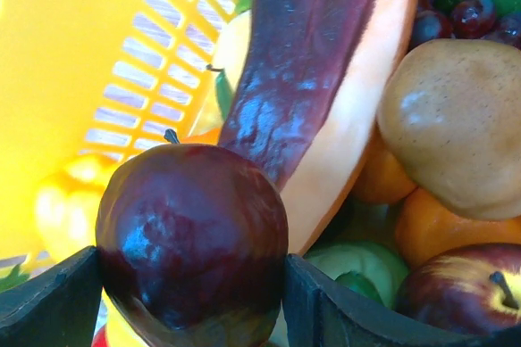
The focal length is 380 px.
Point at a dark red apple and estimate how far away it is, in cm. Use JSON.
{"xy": [190, 223], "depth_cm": 11.6}
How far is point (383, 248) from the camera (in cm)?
23.1
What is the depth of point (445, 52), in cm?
14.7
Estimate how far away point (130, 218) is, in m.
0.121
